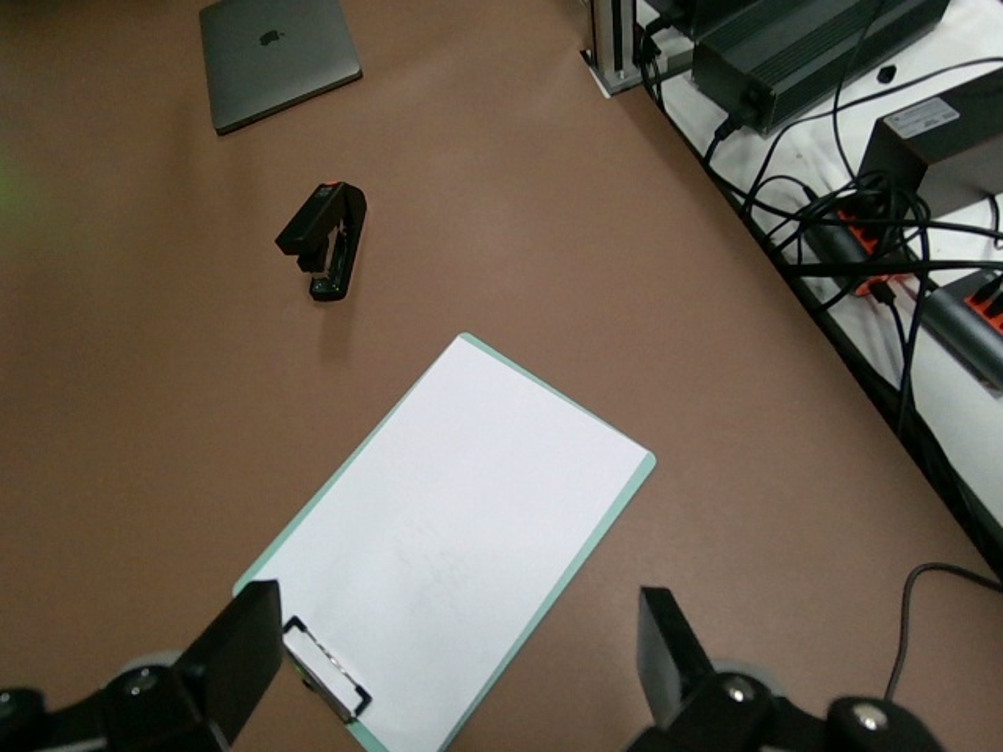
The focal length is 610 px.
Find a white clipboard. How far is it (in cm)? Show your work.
Location: (456, 549)
Edges: (342, 664), (548, 386)
Apparent size = sqrt((548 - 342)^2 + (664 - 386)^2) = 346 px
Physical size ≈ 28.1 cm
Distance = focal length * physical size / apparent size = 610 * 28.1 / 346 = 49.5 cm
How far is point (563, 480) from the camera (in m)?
0.502
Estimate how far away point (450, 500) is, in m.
0.513
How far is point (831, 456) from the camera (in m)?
0.471
